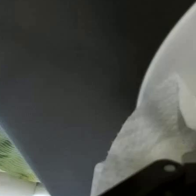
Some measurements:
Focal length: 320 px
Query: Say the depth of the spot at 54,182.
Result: 21.2 centimetres
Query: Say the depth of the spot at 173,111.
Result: 15.0 centimetres
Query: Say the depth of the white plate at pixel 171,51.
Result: 13.8 centimetres
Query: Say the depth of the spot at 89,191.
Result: 21.4 centimetres
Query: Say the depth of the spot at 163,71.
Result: 14.4 centimetres
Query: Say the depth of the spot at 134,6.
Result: 12.8 centimetres
